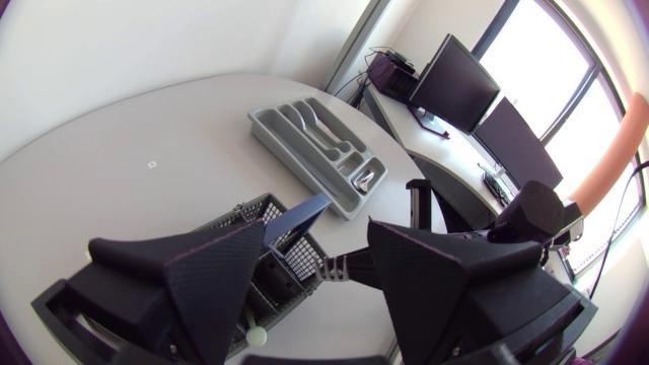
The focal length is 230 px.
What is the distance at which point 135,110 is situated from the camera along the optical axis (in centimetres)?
45.8

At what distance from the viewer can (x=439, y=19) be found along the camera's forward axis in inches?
59.53

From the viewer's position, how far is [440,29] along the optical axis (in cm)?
154.5

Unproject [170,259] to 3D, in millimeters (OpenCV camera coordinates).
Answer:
(-36, 24, 46)

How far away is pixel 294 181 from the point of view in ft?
1.79

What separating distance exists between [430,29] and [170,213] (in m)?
2.22

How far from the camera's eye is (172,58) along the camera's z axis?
0.53m

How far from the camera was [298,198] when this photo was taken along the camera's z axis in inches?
20.42

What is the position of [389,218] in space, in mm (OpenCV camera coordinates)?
(208, 147, 604)

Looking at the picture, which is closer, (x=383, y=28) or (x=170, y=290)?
(x=170, y=290)

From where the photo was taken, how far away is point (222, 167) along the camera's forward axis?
48.1 centimetres

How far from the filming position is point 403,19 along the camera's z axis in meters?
1.60

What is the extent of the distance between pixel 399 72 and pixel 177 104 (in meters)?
1.14

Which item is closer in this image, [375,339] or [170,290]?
[170,290]

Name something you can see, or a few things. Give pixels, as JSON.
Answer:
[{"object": "basket", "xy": [266, 219]}, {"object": "grey organizer", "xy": [316, 144]}]

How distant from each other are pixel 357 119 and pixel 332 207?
50.8 centimetres

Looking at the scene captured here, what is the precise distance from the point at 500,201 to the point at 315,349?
1.52 m

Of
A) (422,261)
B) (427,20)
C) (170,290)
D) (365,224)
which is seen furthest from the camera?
(427,20)
